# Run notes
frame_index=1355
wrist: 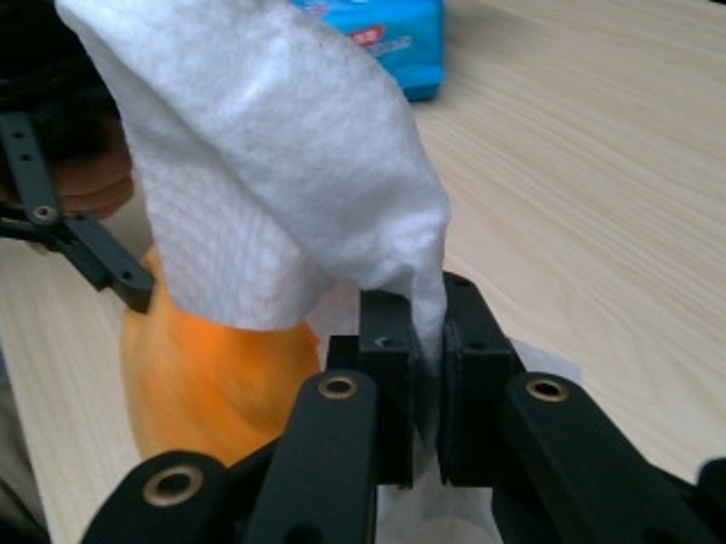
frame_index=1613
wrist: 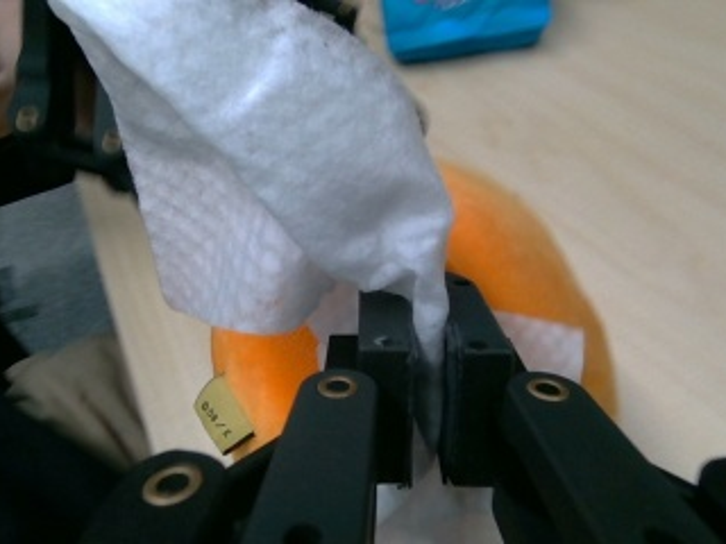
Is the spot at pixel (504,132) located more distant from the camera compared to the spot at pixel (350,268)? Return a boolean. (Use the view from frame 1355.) true
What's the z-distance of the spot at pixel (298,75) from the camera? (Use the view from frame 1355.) Looking through the camera, the spot at pixel (298,75) is about 7.7cm away.
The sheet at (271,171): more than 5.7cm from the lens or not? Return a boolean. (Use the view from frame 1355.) true
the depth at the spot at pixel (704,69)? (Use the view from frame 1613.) Relative to the camera, the spot at pixel (704,69) sits at a depth of 29.8cm.
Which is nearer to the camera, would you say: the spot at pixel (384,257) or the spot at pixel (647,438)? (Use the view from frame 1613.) Between the spot at pixel (384,257) and the spot at pixel (647,438), the lens is nearest to the spot at pixel (384,257).
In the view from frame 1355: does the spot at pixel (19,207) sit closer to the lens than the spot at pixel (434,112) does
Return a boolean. true
